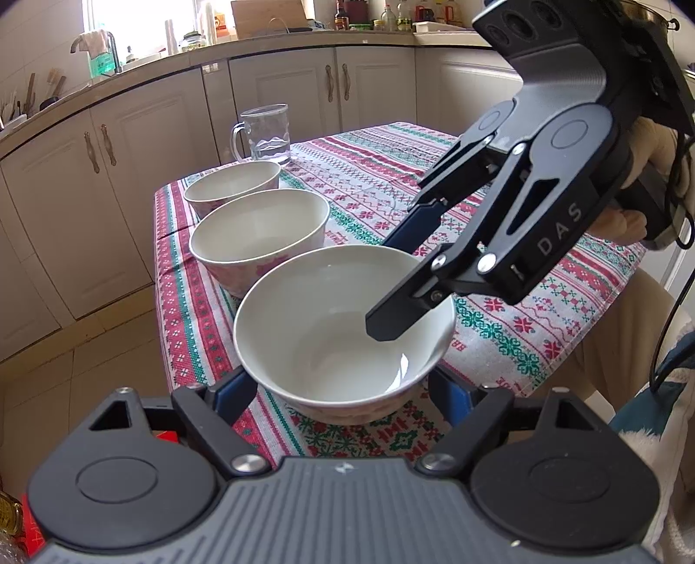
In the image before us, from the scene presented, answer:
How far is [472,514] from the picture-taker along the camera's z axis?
0.043m

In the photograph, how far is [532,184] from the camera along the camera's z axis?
0.095 metres

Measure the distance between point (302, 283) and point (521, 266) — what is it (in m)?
0.125

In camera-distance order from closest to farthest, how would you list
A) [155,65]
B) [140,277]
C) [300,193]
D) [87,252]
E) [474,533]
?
[474,533] → [300,193] → [155,65] → [87,252] → [140,277]

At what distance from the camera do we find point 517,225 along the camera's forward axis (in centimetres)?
9.5

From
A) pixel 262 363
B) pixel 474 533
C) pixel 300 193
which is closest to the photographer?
pixel 474 533

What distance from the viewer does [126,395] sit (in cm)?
8.2

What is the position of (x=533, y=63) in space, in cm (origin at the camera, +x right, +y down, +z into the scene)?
(9.8, -11.8, 11.4)

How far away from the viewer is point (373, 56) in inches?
38.70

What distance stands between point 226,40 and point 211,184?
4.142 ft

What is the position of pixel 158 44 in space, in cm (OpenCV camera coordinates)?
(-80.0, -106.7, 91.0)

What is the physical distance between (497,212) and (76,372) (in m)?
1.350

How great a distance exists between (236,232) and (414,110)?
1262 mm

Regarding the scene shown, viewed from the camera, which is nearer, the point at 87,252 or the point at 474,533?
the point at 474,533

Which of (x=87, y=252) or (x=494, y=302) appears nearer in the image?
(x=494, y=302)

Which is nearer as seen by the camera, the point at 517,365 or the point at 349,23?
the point at 517,365

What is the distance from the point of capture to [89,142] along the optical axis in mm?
675

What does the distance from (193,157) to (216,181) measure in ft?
2.344

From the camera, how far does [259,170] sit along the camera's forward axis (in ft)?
1.174

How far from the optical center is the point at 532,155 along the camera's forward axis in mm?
104

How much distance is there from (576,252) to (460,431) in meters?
0.283

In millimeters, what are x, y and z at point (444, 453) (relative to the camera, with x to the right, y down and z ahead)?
(22, 35, 62)

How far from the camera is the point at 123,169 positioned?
79.1 cm
